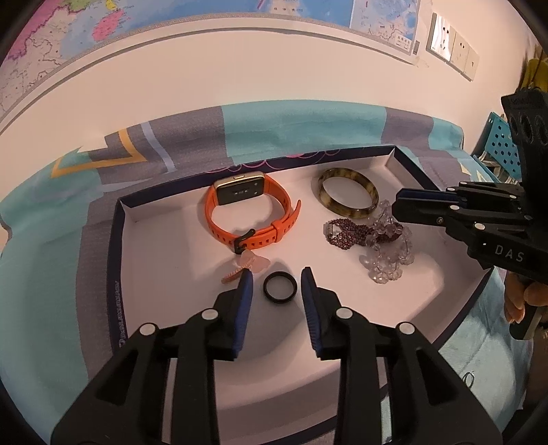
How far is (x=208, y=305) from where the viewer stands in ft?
0.40

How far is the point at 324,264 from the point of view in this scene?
0.15 m

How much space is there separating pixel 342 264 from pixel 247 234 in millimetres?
73

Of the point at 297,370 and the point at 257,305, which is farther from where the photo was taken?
the point at 257,305

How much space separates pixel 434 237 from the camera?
0.569ft

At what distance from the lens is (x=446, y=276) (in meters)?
0.15

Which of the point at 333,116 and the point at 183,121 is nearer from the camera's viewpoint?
the point at 183,121

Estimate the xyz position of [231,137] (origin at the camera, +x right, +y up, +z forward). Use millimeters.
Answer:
(-51, 97, 226)

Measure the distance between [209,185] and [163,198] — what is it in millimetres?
41

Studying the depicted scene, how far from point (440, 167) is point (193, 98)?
37.2 cm

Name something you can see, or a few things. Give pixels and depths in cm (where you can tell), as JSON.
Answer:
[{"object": "clear bead bracelet", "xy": [387, 260]}, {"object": "black ring", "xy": [279, 287]}, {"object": "white tray", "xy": [164, 274], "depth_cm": 13.1}, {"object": "orange watch", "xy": [250, 216], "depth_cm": 16.9}]

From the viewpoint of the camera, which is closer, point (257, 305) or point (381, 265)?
point (257, 305)

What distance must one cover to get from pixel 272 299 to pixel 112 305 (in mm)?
101

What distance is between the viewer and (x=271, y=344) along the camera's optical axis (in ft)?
0.36

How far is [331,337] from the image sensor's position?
0.07 m

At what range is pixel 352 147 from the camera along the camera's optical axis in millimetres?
197

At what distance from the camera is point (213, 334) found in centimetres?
6.9

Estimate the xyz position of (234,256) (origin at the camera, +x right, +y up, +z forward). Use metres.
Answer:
(-0.030, -0.025, 0.146)
